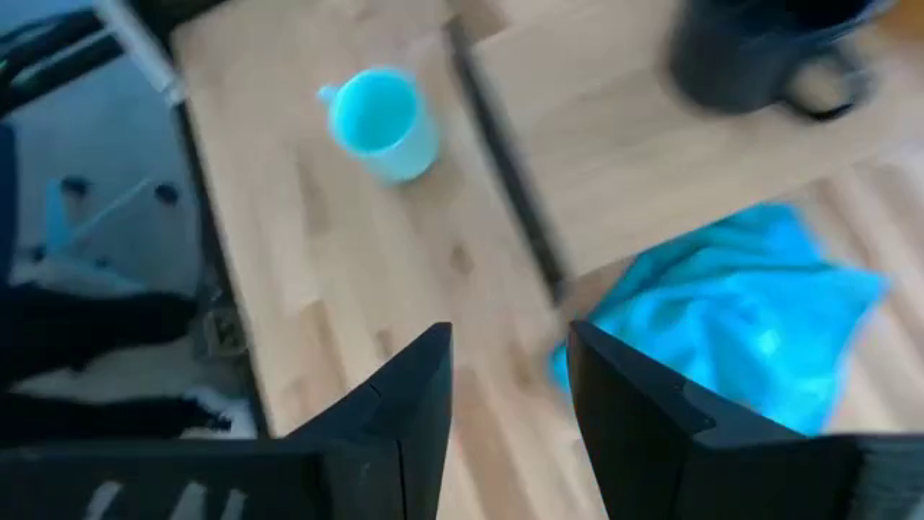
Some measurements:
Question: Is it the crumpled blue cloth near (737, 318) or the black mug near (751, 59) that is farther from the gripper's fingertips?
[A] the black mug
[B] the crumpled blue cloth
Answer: B

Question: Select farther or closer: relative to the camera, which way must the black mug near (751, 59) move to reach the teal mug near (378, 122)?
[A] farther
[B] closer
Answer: A

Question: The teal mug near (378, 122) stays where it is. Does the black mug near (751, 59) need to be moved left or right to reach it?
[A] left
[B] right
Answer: A

